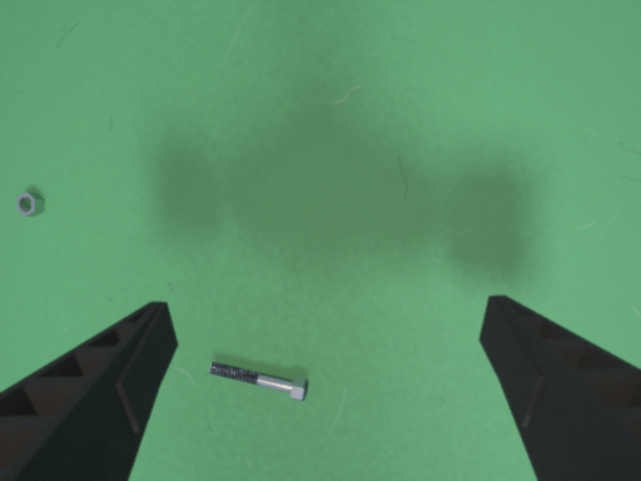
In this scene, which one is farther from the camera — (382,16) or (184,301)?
(184,301)

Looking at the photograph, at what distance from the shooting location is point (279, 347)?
0.509 feet

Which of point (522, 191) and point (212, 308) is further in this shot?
point (212, 308)

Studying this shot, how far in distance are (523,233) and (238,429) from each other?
132 mm

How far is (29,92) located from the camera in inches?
7.01

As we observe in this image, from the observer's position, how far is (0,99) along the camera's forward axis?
0.596ft

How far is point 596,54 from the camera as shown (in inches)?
5.04

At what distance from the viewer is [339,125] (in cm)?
14.7

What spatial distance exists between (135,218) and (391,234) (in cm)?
10.8

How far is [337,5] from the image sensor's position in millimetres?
146

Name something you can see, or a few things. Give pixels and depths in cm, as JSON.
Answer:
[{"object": "nut", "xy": [25, 204], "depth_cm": 17.8}, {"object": "bolt", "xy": [263, 380], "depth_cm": 15.1}]

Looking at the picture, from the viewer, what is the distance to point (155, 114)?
0.16 meters

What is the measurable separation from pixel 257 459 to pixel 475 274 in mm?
112

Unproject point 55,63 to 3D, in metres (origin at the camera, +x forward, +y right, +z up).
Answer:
(0.174, -0.118, 0.079)

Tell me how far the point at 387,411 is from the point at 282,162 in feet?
0.34

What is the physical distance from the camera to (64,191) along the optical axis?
0.576ft

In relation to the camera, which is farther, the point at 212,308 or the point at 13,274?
the point at 13,274

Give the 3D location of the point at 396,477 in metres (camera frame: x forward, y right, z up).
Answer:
(0.147, 0.028, -0.089)
